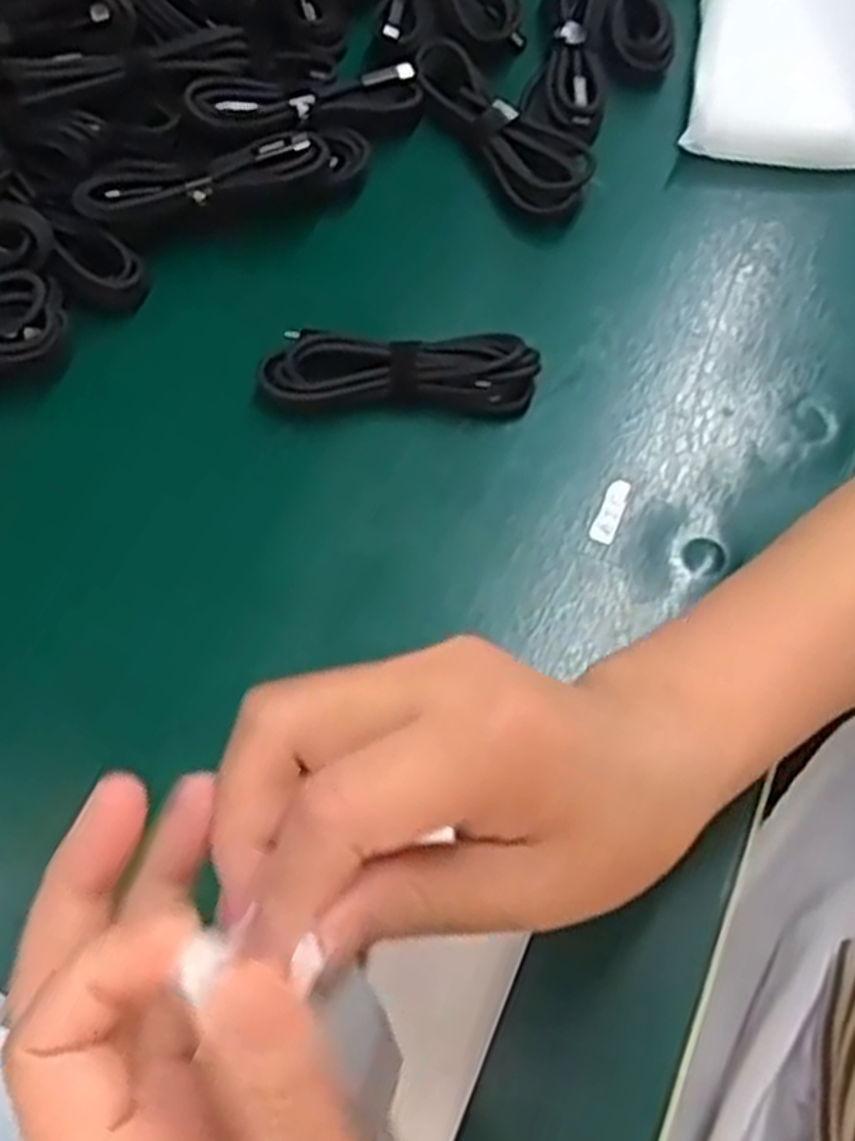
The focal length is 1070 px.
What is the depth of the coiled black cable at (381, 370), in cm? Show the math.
Edges: (258, 373), (539, 377)
Actual size ~ 11.9 cm
Size in the image = sqrt((539 - 258)**2 + (377 - 373)**2) = 281 px
Depth = focal length * actual size / size in the image = 1070 * 11.9 / 281 = 45.3 cm
